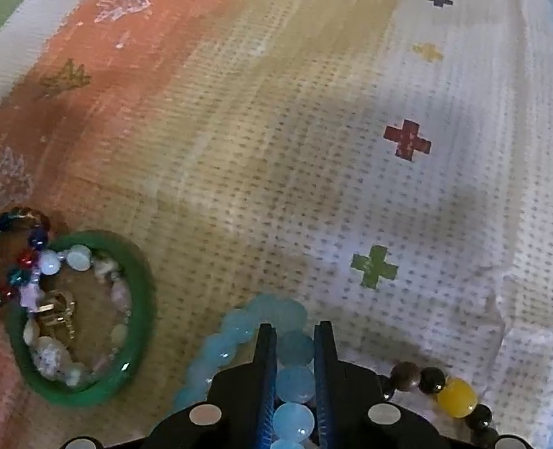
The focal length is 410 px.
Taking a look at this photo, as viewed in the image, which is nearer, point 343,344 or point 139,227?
point 343,344

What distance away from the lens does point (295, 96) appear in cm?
17.8

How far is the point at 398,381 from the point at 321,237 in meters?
0.06

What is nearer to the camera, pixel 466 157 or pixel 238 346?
pixel 238 346

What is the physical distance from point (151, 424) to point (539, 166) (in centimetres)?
19.4

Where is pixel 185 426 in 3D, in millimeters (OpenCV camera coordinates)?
(-19, 40, 73)

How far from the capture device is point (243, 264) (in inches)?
5.89

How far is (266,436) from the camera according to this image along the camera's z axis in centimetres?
8.0

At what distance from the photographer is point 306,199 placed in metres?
0.16

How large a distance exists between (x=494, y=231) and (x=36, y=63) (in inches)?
10.70

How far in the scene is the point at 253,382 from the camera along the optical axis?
89 mm

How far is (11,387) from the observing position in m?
0.14

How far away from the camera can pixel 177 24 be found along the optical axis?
0.21m

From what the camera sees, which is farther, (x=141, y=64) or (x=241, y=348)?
(x=141, y=64)

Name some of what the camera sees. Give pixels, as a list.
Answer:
- pale-blue bracelet (291, 420)

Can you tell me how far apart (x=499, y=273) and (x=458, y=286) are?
19 millimetres

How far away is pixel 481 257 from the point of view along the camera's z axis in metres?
0.14

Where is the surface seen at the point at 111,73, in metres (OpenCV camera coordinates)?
(-0.091, -0.083, 0.200)
